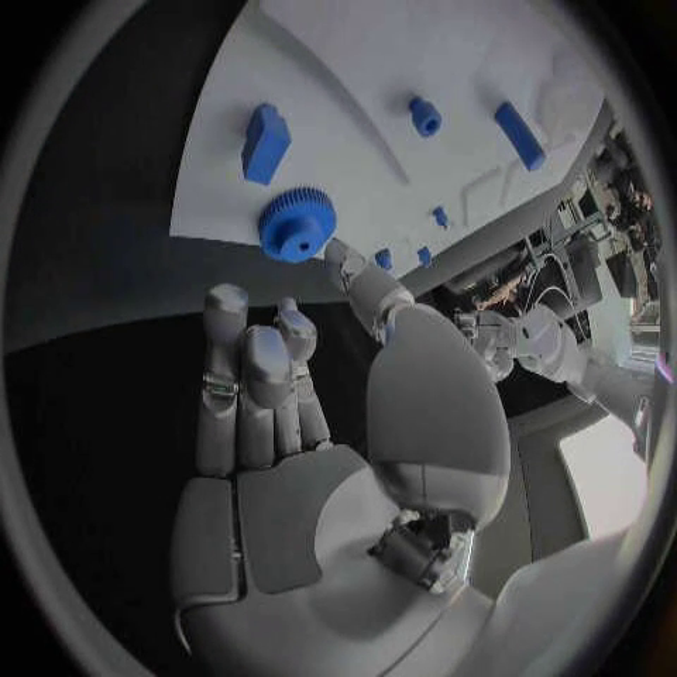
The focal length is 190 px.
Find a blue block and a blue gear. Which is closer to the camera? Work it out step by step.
Blue block: pixel (265, 143), depth ≈ 5.5 cm
Blue gear: pixel (296, 224), depth ≈ 12.1 cm
Compare the depths: 5.5 < 12.1
Closer: blue block
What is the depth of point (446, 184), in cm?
14.2
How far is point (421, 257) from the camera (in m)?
0.280
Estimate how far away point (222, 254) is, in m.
0.144
